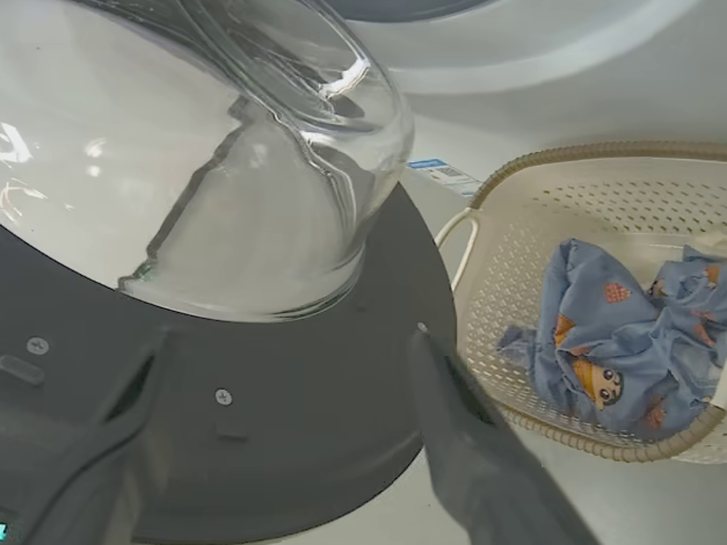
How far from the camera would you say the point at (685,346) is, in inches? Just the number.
16.5
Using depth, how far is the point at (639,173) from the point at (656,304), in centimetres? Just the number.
11.1
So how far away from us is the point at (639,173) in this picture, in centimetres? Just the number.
50.6
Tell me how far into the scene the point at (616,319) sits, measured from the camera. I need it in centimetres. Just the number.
48.4
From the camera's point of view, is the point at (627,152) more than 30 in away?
Nope.
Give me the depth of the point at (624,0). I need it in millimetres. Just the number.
359
